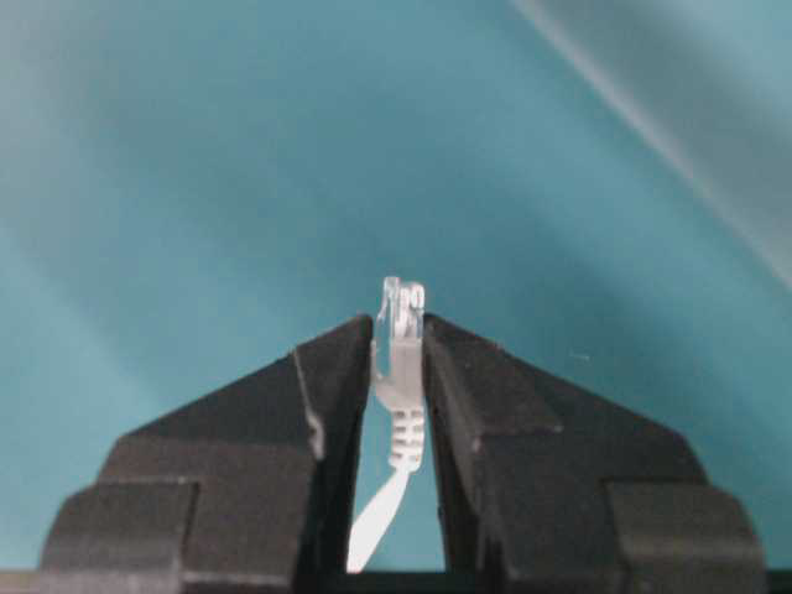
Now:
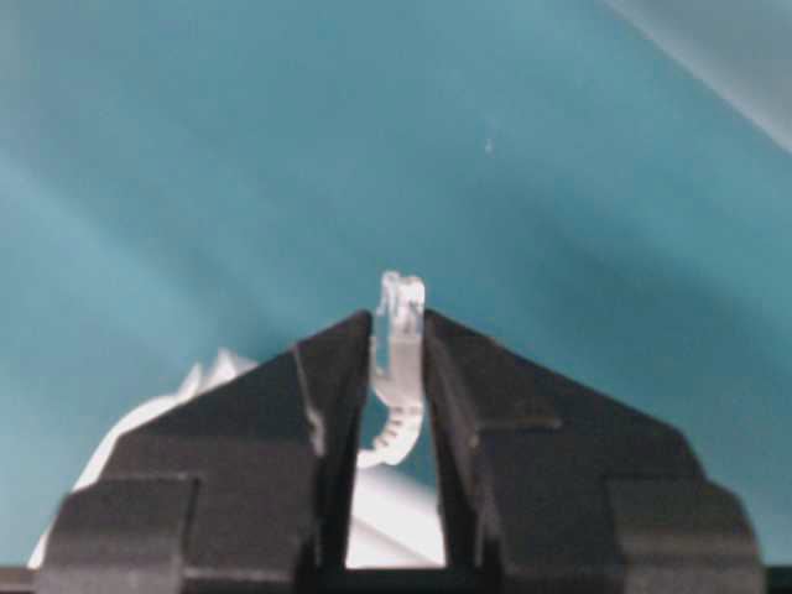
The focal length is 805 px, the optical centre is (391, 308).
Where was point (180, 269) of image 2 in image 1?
hidden
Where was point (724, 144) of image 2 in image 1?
out of view
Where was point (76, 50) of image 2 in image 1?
[167, 223]
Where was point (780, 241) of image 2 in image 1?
out of view
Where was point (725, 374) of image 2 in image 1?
out of view
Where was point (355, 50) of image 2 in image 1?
[451, 249]
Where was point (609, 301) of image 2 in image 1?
hidden
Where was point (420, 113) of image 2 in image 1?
[510, 324]
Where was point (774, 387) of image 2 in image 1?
out of view
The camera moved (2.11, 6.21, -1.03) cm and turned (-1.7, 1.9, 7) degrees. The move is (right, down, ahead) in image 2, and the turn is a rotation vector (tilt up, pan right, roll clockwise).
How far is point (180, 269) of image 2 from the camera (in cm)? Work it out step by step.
Same point in image 1: hidden, so can't triangulate
Estimated depth ~ 26.2 cm
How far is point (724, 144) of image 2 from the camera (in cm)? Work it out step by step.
Same point in image 1: out of view, so can't triangulate
Estimated depth ~ 30.0 cm
